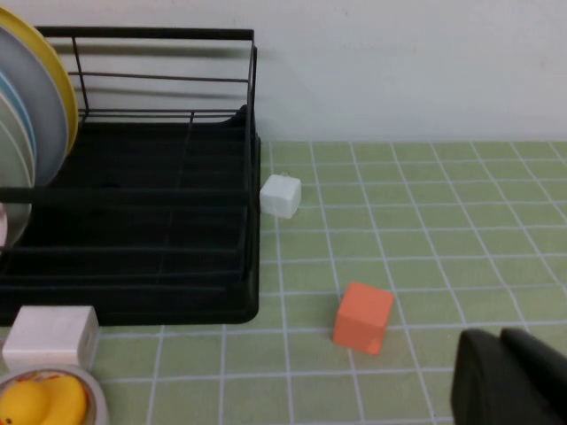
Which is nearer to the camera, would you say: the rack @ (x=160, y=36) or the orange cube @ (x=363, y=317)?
The orange cube.
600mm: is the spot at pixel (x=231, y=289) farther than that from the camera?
no
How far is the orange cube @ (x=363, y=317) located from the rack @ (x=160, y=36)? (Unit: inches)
I get 14.5in.
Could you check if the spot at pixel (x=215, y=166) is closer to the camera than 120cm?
yes
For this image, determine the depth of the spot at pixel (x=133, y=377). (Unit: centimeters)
It's about 39.4cm away.
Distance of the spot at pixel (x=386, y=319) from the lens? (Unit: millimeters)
Approximately 403mm.
